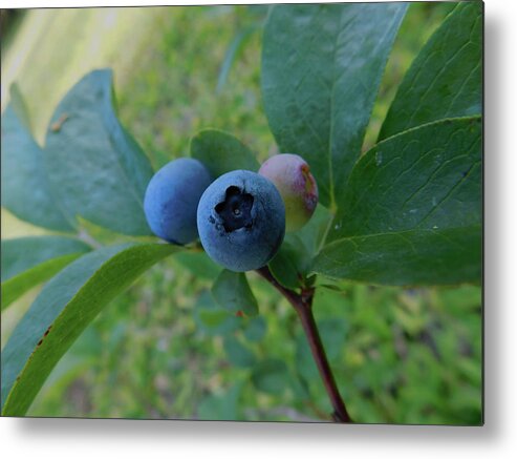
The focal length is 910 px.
To fit around the blueberry at <241, 221>, the fingers should spread 1.4 cm.
Judging from the image, the berry cluster is about 2.4 cm long.
In the real world, the longest dimension of the pinkish unripe berry is about 1.1 cm.
